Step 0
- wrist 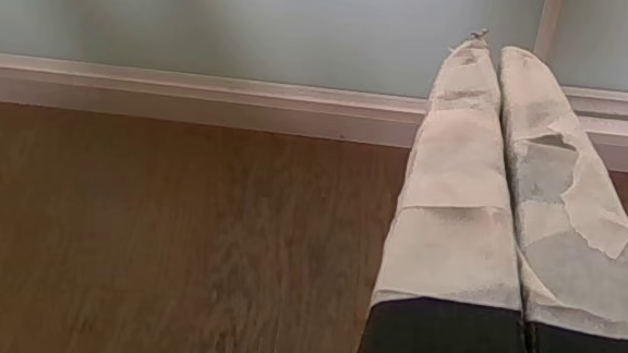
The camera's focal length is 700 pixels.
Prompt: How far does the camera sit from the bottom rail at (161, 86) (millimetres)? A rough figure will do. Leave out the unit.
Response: 845

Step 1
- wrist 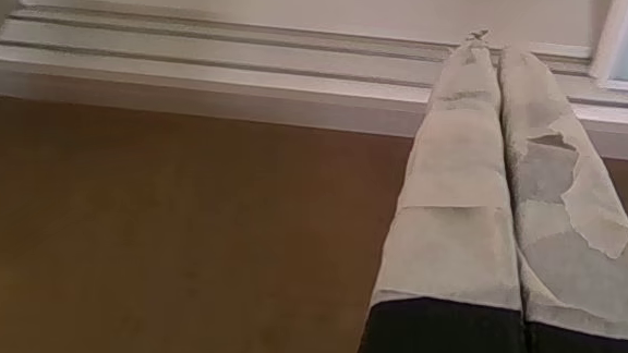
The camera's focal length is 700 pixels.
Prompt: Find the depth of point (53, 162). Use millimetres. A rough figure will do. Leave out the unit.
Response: 892

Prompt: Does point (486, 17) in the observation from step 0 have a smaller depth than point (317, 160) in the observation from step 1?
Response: Yes.

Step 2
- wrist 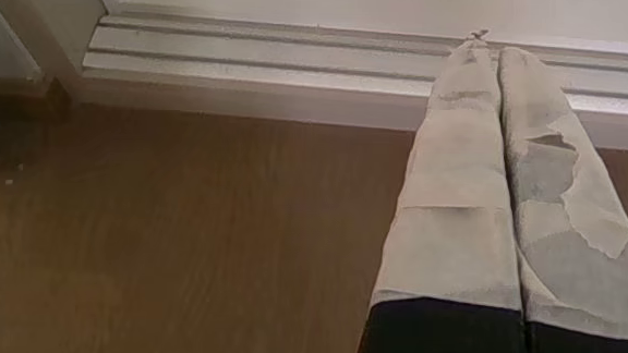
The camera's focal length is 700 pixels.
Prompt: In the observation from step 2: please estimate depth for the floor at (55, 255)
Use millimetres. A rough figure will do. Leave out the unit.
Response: 843

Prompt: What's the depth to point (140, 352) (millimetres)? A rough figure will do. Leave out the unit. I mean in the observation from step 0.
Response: 775

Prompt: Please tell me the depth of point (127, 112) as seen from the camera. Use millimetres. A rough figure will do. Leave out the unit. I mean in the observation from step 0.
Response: 901

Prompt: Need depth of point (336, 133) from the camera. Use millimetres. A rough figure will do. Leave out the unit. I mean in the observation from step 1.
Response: 861

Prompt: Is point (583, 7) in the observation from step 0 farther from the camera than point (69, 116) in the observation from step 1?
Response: No.

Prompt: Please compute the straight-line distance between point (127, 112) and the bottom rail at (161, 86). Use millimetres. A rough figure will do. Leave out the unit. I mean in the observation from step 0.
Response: 80

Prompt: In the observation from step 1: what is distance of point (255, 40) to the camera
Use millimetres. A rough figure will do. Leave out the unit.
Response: 849

